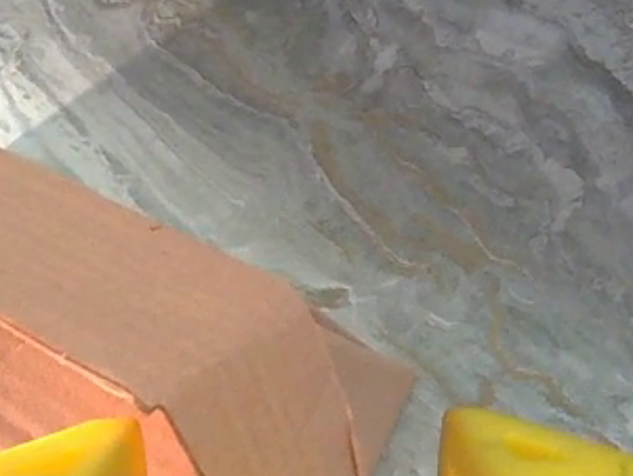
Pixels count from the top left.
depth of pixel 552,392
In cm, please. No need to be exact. Somewhere near 21 cm.
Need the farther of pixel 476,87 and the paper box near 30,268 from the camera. My answer is pixel 476,87.
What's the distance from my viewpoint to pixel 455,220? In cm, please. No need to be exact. I'd estimate 22 cm.
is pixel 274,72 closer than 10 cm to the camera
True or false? false
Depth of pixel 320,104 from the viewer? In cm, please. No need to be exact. Somewhere near 24 cm.
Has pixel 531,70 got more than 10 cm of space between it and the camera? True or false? true
